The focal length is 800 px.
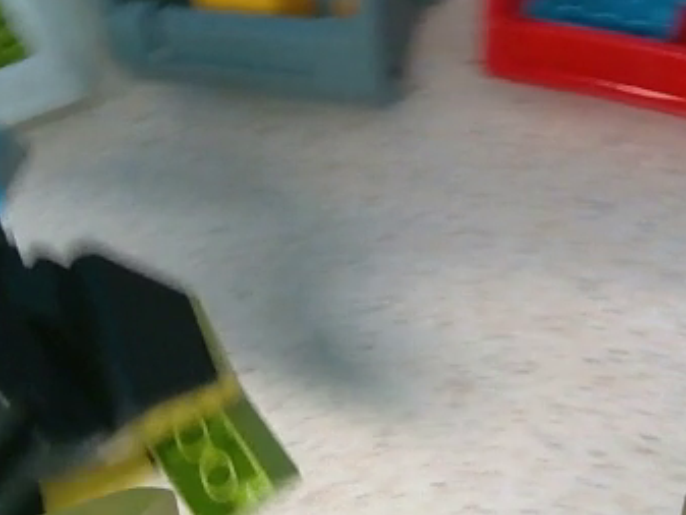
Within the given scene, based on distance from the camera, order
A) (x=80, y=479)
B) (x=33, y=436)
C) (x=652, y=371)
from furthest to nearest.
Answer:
(x=652, y=371) > (x=80, y=479) > (x=33, y=436)

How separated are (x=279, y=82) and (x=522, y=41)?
0.114 metres

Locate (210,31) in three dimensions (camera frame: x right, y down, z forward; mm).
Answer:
(-61, -106, 375)

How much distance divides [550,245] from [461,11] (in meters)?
0.136

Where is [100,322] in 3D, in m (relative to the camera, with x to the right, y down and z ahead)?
(-0.065, 0.017, 0.224)

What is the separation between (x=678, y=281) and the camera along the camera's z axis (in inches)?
12.61

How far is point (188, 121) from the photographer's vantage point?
17.34 inches

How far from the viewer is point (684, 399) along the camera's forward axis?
12.04 inches

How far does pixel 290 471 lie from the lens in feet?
0.851

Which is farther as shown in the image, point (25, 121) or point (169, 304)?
point (25, 121)

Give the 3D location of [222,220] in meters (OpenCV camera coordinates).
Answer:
(-0.060, -0.019, 0.411)

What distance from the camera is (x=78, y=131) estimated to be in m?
0.467

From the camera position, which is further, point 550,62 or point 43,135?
point 43,135

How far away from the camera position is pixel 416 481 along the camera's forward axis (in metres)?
0.336

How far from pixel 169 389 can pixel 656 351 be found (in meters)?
0.197

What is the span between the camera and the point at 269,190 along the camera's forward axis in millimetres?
407

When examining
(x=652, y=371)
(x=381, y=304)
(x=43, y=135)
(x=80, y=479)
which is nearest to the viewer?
(x=80, y=479)

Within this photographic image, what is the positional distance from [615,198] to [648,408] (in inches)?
3.60

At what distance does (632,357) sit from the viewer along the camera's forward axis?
1.045 ft

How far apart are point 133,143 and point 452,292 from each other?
20.5cm

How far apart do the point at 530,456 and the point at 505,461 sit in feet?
0.034

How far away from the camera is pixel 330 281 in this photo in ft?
1.245
